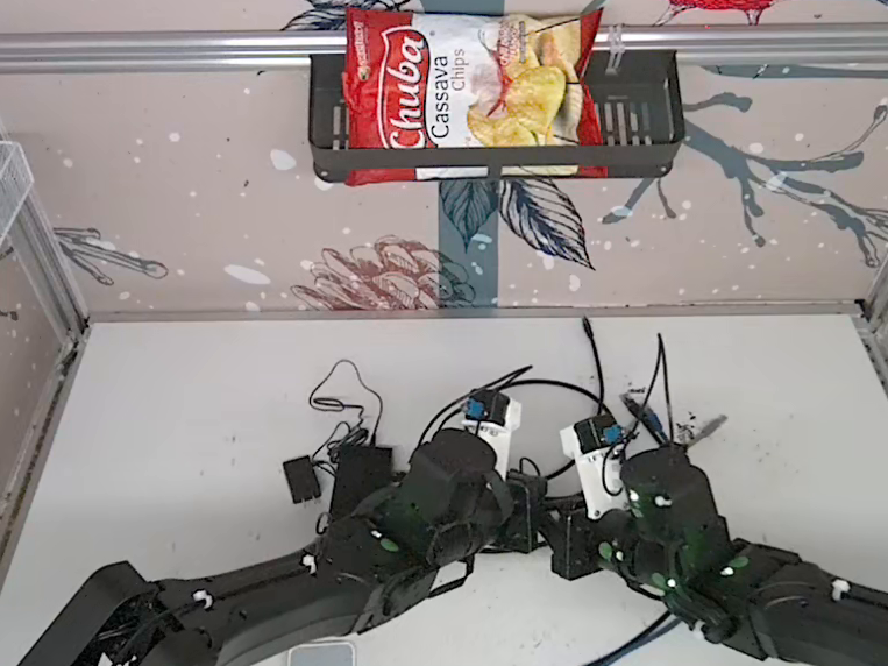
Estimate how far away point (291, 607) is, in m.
0.555
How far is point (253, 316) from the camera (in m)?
1.295
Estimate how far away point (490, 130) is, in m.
0.908
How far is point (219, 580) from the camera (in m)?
0.538
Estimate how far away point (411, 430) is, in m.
1.086
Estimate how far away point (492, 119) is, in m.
0.909
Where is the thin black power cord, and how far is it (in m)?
(346, 359), 1.143 m
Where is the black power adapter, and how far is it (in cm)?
(300, 472), 105.7 cm
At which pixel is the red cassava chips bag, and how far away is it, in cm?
(518, 79), 90.1 cm
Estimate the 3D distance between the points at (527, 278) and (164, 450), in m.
0.570
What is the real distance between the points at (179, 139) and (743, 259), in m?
0.805
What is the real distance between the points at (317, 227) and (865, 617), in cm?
87.1
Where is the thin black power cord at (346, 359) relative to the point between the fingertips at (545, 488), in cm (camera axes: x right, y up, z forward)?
-23.2, 14.1, 27.6
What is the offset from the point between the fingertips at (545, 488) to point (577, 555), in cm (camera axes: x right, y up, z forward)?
1.8, -5.1, -8.9
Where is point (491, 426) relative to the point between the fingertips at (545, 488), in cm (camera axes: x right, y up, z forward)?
-6.1, 6.8, -8.9
